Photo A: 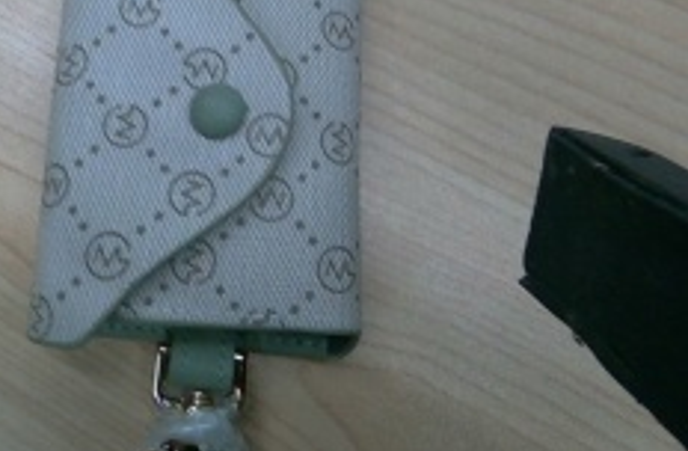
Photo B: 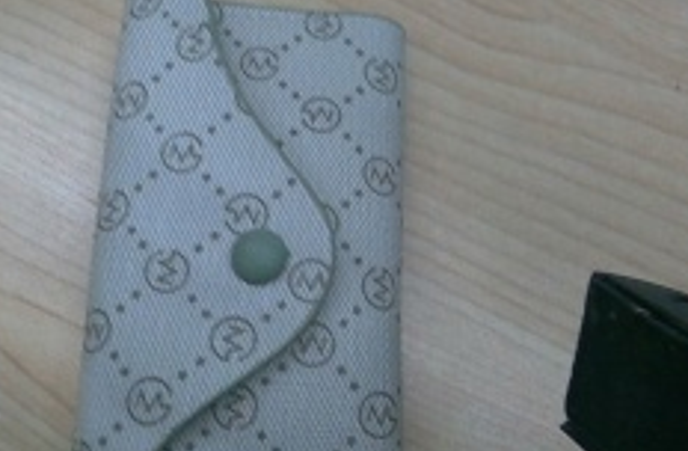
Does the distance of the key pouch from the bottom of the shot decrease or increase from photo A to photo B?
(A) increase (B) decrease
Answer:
B
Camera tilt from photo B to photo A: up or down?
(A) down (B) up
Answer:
A
